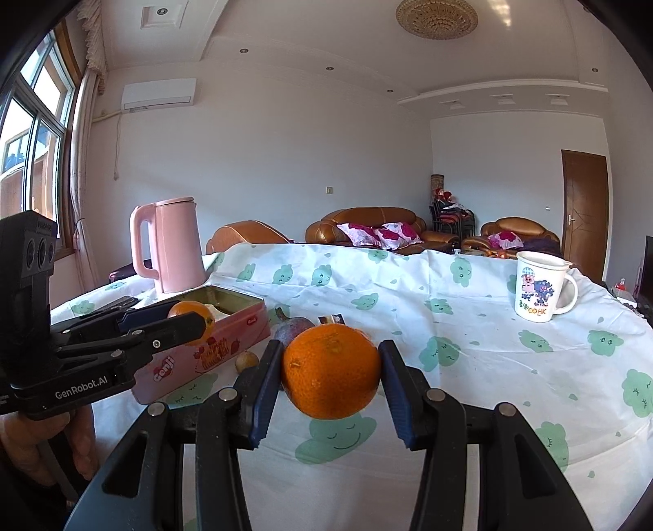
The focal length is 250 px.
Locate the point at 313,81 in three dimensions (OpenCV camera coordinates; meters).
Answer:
(-0.216, -2.670, 2.557)

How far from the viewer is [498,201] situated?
340.6 centimetres

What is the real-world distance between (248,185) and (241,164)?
0.245 metres

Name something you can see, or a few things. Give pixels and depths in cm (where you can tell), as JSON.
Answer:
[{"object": "small yellow fruit", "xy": [246, 361]}, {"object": "box", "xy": [212, 351], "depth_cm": 24.4}, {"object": "dark purple fruit", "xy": [294, 328]}]

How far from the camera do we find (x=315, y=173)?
9.507 ft

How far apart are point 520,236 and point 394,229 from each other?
6.483 feet

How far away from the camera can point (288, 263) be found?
56.8 cm

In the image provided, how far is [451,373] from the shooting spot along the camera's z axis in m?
0.213

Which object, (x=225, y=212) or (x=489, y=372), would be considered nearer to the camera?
(x=489, y=372)

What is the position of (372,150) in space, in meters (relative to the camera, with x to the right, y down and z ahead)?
(0.637, -1.964, 3.345)

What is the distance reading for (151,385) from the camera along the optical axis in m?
0.181

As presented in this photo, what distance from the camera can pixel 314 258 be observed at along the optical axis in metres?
0.553

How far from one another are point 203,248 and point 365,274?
230.4 cm

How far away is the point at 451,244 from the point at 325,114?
99.62 inches

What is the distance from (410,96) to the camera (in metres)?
3.199

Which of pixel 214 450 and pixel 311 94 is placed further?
pixel 311 94

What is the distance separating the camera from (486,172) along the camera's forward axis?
3.444 m

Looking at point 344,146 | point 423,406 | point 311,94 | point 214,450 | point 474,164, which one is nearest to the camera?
point 214,450
